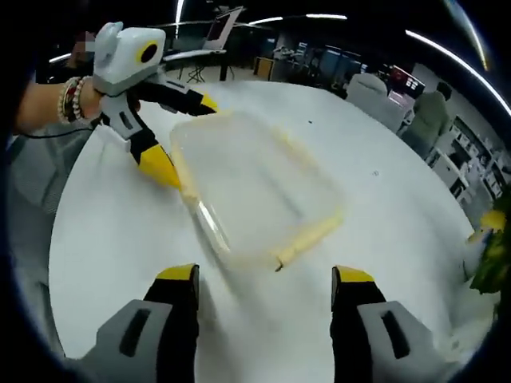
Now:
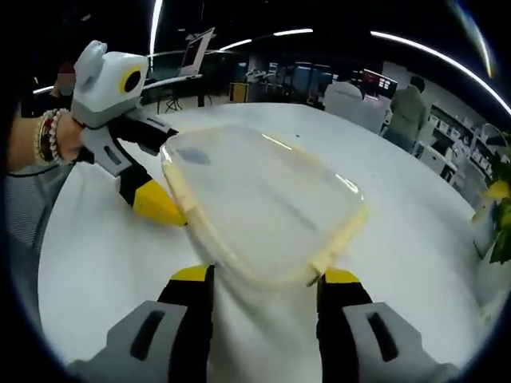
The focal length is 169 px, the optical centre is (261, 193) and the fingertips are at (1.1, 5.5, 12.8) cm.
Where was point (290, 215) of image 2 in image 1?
[280, 203]
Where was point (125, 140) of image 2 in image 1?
[147, 100]
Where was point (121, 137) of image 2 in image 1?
[143, 99]
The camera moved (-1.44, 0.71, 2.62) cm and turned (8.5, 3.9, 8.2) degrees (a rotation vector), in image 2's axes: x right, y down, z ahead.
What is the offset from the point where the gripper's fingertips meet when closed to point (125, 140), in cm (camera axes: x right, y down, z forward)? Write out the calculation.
In image 1: (147, 100)
Lens distortion: too large to triangulate
Depth ≈ 14.7 cm
Right of the camera ≈ -16.3 cm
Down from the camera ≈ -6.5 cm
From the fingertips = (right, down, depth) − fingertips = (-16.3, -6.5, 14.7) − (1.1, 5.5, 12.8) = (-17.4, -12.0, 1.9) cm
Would closing now pinch that exact spot? no
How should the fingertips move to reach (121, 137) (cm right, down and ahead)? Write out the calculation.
In image 1: (143, 99)
Lens distortion: too large to triangulate
Depth ≈ 14.1 cm
Right of the camera ≈ -16.6 cm
Down from the camera ≈ -6.7 cm
From the fingertips = (right, down, depth) − fingertips = (-16.6, -6.7, 14.1) − (1.1, 5.5, 12.8) = (-17.7, -12.2, 1.3) cm
Would closing now pinch that exact spot? no
